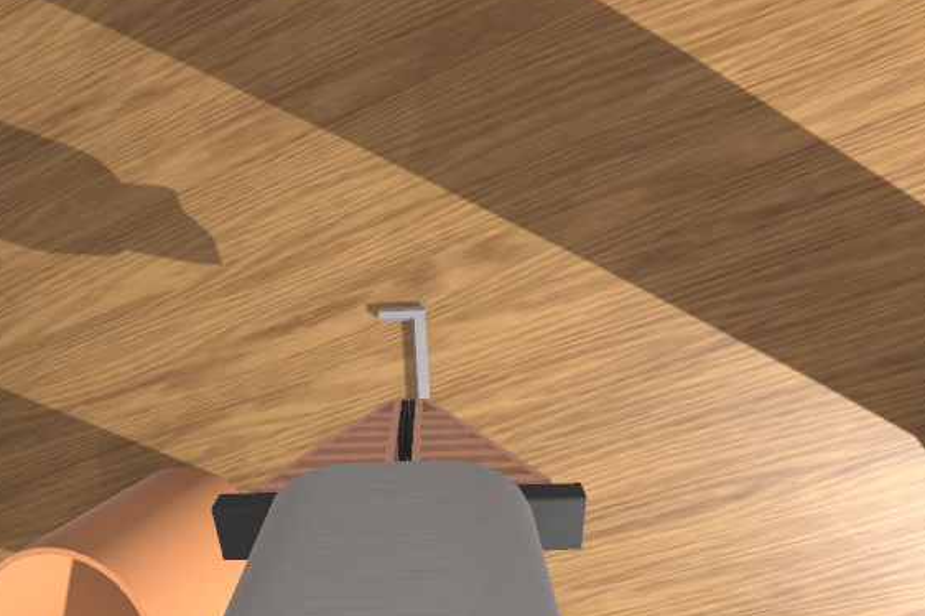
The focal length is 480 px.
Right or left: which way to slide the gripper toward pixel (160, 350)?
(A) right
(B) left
(B) left

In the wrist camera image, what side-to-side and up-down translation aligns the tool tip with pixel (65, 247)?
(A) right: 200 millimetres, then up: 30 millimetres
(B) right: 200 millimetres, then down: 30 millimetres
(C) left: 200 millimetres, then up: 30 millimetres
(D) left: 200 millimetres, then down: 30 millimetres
(C) left: 200 millimetres, then up: 30 millimetres

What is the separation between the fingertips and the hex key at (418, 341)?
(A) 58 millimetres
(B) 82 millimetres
(B) 82 millimetres

